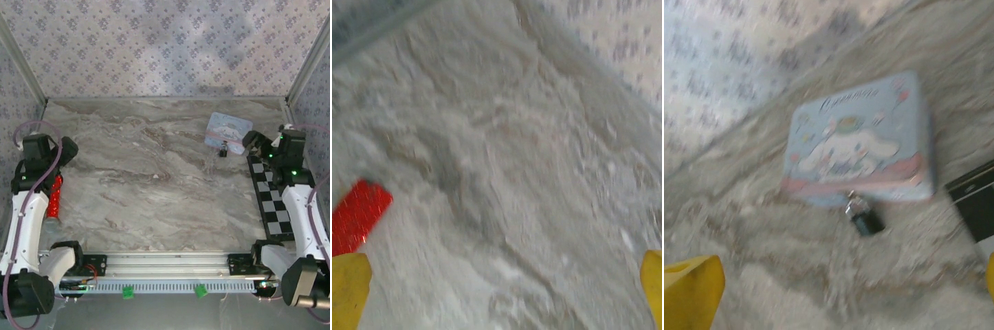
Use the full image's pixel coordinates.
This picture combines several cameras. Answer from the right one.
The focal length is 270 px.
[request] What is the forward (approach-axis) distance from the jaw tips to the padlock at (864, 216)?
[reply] 187 mm
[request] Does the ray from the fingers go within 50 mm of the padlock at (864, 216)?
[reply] no
